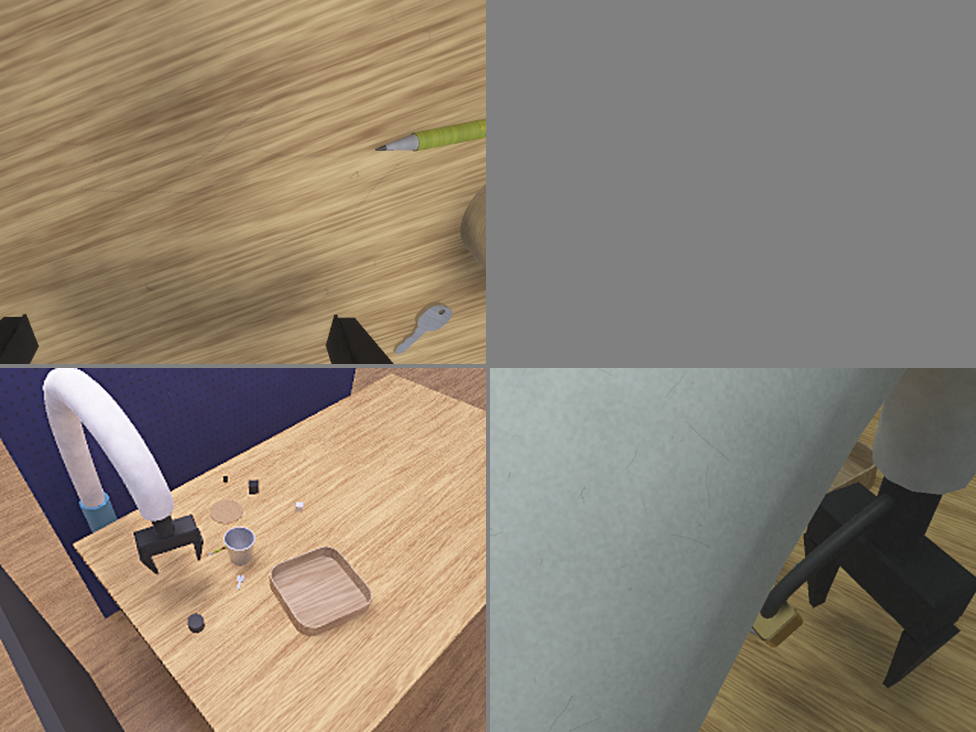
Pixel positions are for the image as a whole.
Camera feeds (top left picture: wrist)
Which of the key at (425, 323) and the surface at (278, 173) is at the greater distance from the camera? The key at (425, 323)
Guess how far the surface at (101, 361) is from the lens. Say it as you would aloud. Eight inches
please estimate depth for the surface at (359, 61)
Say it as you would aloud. Six inches
